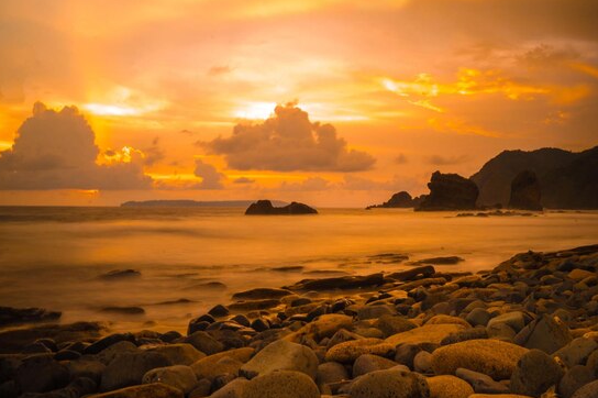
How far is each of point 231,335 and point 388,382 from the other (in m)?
4.39

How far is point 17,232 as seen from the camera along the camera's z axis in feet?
156

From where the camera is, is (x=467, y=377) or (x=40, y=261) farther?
(x=40, y=261)

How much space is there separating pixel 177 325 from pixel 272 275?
8.23 meters

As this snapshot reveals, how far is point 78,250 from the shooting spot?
3012 cm

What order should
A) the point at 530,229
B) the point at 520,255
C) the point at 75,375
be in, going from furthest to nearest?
the point at 530,229 > the point at 520,255 > the point at 75,375

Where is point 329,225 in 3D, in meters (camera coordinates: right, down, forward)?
(3.49, 3.12, 62.31)

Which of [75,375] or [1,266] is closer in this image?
[75,375]

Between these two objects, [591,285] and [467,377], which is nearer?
[467,377]

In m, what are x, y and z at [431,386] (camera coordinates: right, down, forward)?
(1.01, 1.43, 4.09)

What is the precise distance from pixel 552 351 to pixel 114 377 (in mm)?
4357

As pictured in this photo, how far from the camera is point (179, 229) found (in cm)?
5707

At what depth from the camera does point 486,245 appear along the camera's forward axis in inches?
1236

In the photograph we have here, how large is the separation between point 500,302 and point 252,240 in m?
29.4

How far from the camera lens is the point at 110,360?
654cm

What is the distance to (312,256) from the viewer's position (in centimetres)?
2565

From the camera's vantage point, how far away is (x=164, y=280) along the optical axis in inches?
702

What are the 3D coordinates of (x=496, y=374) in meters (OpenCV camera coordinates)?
(1.66, 1.47, 4.50)

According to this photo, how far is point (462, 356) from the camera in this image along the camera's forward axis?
15.2 feet

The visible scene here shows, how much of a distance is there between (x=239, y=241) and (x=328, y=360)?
3216 centimetres

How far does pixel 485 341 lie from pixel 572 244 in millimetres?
29675

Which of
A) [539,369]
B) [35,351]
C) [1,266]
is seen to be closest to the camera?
[539,369]

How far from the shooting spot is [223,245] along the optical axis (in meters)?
33.5
